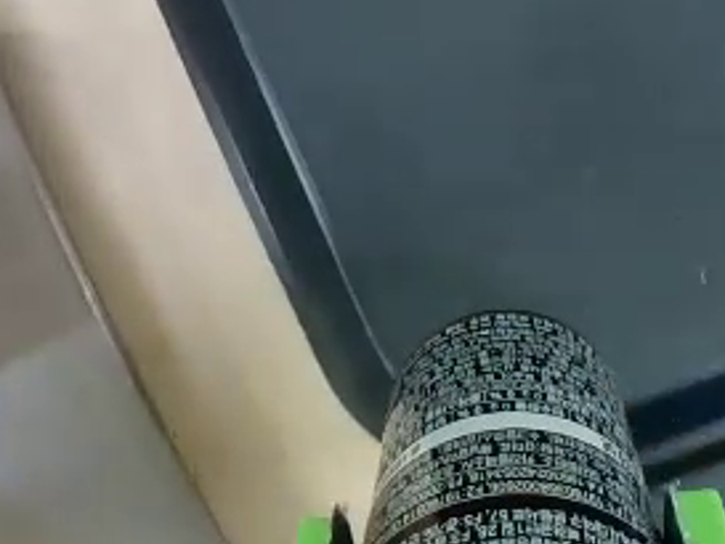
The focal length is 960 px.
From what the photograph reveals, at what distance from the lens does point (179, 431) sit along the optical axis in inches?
11.85

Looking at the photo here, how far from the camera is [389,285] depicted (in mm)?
276

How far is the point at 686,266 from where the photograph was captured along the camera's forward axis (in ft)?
0.857

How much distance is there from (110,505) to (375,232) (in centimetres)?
13.1

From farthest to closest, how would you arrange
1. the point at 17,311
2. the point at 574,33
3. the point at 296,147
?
the point at 17,311, the point at 296,147, the point at 574,33

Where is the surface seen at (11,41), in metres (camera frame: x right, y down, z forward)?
(-0.108, -0.069, 0.275)

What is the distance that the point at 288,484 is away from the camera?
302 mm

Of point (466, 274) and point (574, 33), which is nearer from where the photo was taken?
point (574, 33)

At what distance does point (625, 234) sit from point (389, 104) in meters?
0.075

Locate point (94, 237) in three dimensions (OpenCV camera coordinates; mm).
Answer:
(-82, -10, 287)

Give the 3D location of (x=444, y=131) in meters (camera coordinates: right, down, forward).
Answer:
(0.022, -0.039, 0.261)

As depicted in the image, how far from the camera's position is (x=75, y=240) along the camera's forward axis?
288mm

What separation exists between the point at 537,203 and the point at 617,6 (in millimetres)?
58

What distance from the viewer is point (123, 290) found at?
0.954ft

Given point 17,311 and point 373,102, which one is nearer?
point 373,102

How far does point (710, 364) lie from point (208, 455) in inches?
6.21

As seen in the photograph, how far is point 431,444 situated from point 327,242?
11.0 centimetres

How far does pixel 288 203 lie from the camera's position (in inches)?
10.70

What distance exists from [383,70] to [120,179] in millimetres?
85

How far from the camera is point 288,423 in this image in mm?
296

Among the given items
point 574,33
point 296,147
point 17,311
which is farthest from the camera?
point 17,311

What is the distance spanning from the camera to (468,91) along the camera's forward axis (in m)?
0.257

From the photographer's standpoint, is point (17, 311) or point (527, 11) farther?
point (17, 311)
